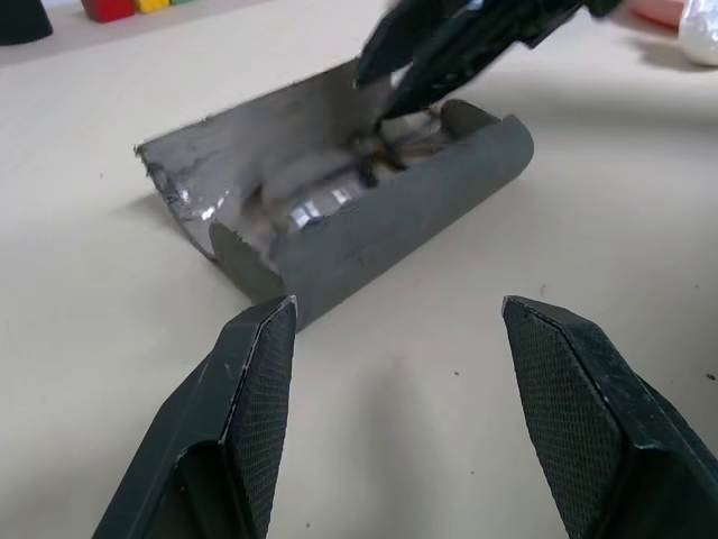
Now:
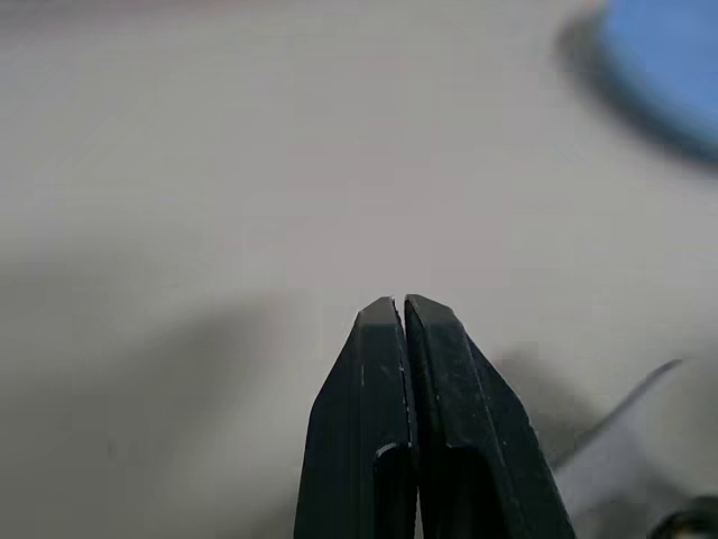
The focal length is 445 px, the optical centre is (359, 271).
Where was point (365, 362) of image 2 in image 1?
on the gripper
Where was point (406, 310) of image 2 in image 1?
on the gripper
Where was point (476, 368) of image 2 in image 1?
on the gripper
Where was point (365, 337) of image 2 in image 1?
on the gripper
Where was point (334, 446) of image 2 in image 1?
on the gripper
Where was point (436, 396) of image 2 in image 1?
on the gripper
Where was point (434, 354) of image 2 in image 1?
on the gripper
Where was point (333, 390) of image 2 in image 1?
on the gripper
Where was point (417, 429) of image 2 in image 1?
on the gripper
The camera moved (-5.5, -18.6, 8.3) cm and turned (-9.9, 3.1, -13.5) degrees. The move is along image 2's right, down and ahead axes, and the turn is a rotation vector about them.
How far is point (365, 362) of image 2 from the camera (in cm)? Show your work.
In image 1: it moves with the camera, so can't triangulate
Depth ~ 7.0 cm
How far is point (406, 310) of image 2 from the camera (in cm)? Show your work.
In image 1: it moves with the camera, so can't triangulate
Depth ~ 8.7 cm
